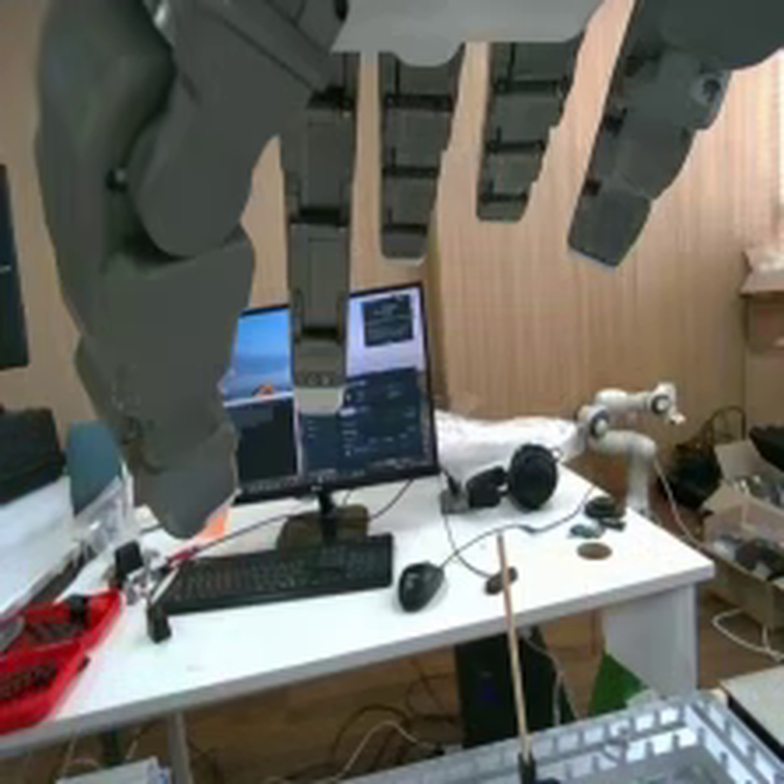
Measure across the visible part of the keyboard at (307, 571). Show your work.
Physical span ≈ 42.4 cm
Edge pixels: (164, 590), (390, 561)
Span in pixels = sqrt((390 - 164)^2 + (590 - 561)^2) = 228 px
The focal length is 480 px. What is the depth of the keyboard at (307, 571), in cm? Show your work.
Depth = focal length * physical span / span in pixels = 480 * 42.4 / 228 = 89.3 cm
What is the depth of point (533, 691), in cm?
98.5
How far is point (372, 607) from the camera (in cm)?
78.6
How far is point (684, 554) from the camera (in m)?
0.79
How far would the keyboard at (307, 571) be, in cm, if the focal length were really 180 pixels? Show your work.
Depth = focal length * physical span / span in pixels = 180 * 42.4 / 228 = 33.5 cm
